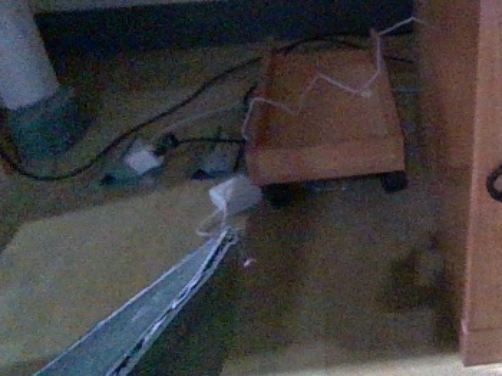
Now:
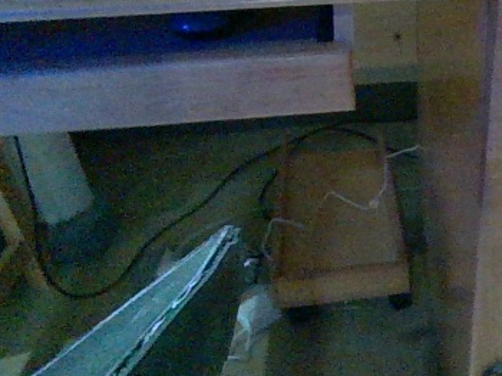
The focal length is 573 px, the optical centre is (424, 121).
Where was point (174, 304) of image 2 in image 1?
on the gripper
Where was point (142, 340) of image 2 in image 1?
on the gripper
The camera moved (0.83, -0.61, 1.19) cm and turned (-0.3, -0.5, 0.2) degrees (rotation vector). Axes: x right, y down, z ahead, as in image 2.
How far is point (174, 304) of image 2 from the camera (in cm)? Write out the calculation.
Same point in image 1: it moves with the camera, so can't triangulate
Estimated depth ≈ 7.7 cm
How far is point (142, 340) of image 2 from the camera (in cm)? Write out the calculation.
Same point in image 1: it moves with the camera, so can't triangulate
Estimated depth ≈ 7.1 cm
